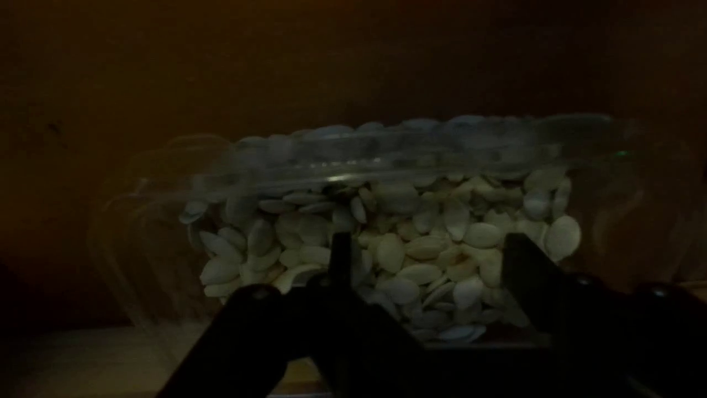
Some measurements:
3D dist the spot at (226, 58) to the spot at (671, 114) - 18 centimetres
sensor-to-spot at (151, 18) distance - 15 centimetres
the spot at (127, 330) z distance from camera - 25 centimetres
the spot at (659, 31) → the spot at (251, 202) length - 17 centimetres
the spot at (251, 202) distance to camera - 17 centimetres
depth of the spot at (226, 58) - 16 centimetres
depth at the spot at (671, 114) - 17 centimetres
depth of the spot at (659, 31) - 15 centimetres
